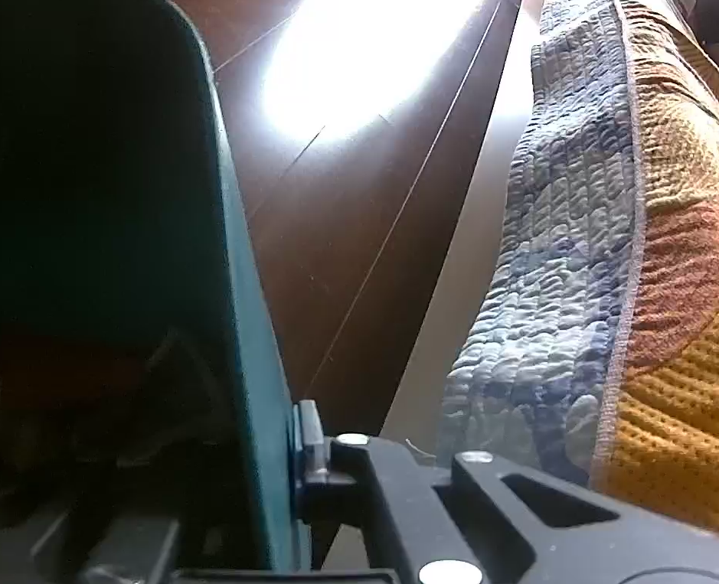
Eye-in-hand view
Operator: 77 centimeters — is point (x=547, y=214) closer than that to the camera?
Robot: yes
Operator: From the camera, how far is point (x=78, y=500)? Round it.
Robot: approximately 7 centimeters
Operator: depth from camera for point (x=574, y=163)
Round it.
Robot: approximately 35 centimeters
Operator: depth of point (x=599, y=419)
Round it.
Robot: approximately 19 centimeters
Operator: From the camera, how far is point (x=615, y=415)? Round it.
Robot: approximately 19 centimeters
